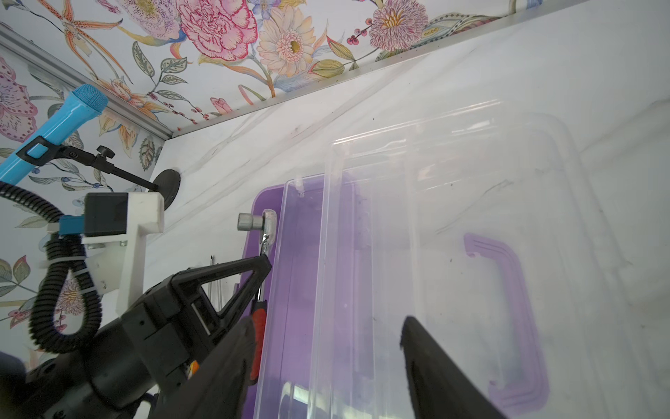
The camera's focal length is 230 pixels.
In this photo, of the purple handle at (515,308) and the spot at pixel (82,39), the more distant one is the spot at pixel (82,39).
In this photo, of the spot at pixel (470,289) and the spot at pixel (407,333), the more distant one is the spot at pixel (470,289).
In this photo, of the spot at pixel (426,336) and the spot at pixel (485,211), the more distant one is the spot at pixel (485,211).
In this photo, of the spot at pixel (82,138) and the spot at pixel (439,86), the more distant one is the spot at pixel (82,138).
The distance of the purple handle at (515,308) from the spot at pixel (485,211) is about 8.9 centimeters.
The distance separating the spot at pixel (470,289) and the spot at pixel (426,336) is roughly 19.7 centimeters.
